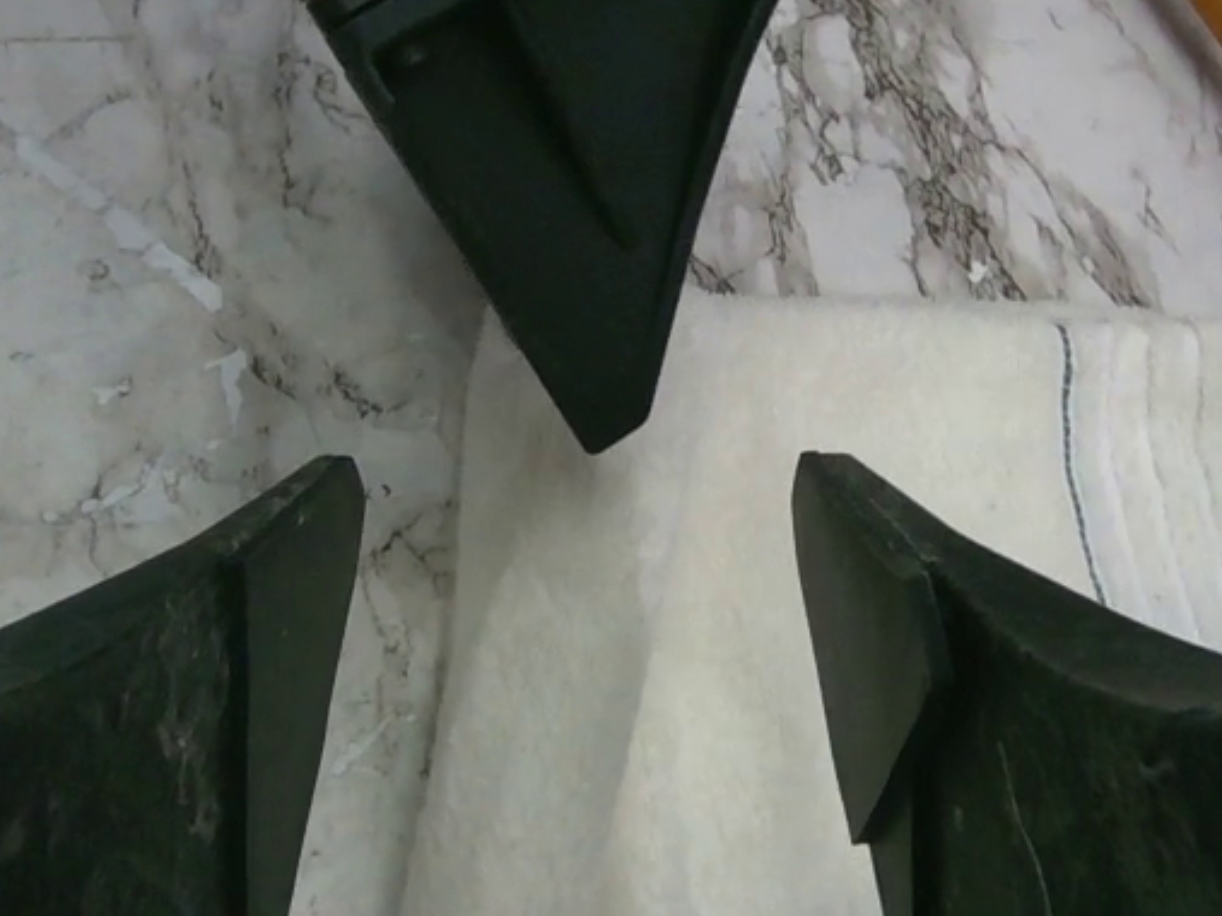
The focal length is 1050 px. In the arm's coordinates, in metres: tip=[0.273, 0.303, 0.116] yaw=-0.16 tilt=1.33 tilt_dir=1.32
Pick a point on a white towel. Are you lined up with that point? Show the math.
White towel: at (630, 784)
Going straight down, the gripper lands at: (439, 607)
Offset right in the image ~ 0.044 m
Offset up in the image ~ -0.038 m
Image right, in the arm's axes = (cos(yaw), sin(yaw)) = (cos(-0.16), sin(-0.16)) = (0.987, -0.159)
Image up, in the arm's axes = (-sin(yaw), cos(yaw)) = (0.159, 0.987)
Move = offset right * image right + offset up * image up = 0.044 * (0.987, -0.159) + (-0.038) * (0.159, 0.987) = (0.037, -0.045) m
Goal = tip + move = (0.273, 0.303) + (0.037, -0.045) = (0.310, 0.258) m
Distance to move = sqrt(0.037**2 + (-0.045)**2) = 0.058 m
Lined up (within 0.02 m)? 0.058 >= 0.02, so no
